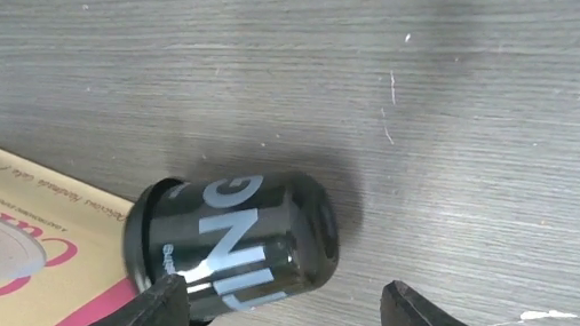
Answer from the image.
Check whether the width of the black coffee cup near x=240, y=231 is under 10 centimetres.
Yes.
